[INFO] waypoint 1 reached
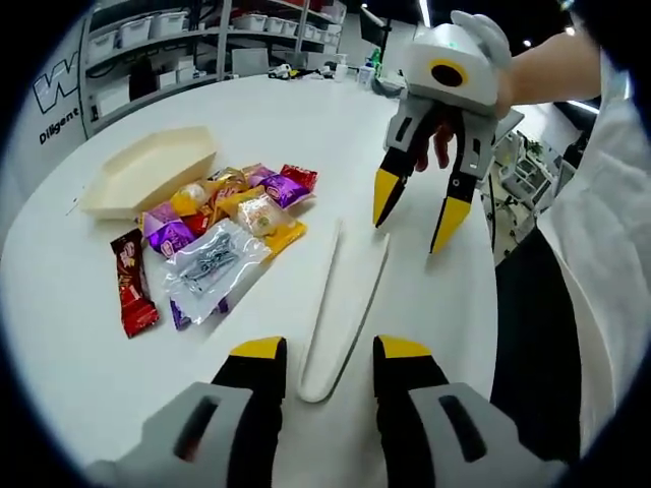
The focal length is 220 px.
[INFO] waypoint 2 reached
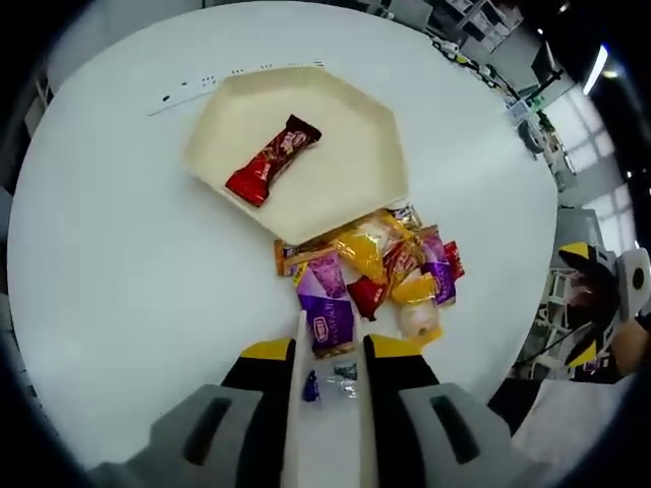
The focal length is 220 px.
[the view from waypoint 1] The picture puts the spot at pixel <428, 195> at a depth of 0.272 metres.
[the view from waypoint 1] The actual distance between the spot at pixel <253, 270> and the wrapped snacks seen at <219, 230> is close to 0.045 metres.
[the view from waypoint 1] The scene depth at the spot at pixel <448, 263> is 0.195 metres.
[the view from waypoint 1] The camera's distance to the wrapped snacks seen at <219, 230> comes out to 0.157 metres.
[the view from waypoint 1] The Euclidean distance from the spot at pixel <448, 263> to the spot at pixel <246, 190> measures 0.216 metres.
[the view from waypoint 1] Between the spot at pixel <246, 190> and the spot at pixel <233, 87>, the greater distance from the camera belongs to the spot at pixel <233, 87>.
